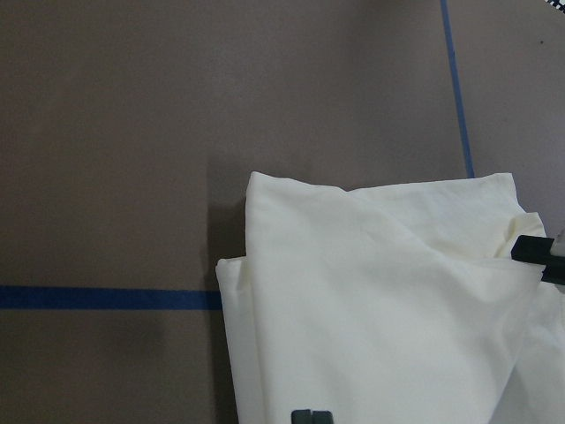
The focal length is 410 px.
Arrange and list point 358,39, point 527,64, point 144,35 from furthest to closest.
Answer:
point 527,64, point 358,39, point 144,35

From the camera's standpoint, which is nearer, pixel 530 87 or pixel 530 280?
pixel 530 280

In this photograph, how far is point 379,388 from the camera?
0.231 meters

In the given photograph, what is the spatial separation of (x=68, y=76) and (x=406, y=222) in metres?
0.238

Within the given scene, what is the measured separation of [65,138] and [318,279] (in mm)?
154

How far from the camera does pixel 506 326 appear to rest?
11.05 inches

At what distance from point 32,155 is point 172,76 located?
9.2 centimetres

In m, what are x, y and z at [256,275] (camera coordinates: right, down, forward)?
(-0.014, 0.032, 0.219)

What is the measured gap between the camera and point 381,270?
261 mm

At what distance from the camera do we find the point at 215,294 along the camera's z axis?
226 mm

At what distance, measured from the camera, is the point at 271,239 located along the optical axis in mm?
230

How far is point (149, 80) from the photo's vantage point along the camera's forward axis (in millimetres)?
239

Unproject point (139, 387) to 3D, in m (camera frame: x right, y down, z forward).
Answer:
(-0.069, 0.083, 0.196)

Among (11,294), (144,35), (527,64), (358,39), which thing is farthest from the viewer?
(527,64)

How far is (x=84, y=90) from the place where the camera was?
0.717 ft

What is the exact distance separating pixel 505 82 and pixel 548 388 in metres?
0.308

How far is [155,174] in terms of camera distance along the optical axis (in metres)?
0.226

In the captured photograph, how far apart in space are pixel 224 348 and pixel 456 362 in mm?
152

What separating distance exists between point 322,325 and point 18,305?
0.148 metres

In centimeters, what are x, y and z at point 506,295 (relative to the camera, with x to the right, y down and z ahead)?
(15.3, 5.6, 28.1)

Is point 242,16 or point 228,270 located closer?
point 228,270

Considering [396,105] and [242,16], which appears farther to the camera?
[396,105]

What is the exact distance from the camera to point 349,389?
0.222 meters
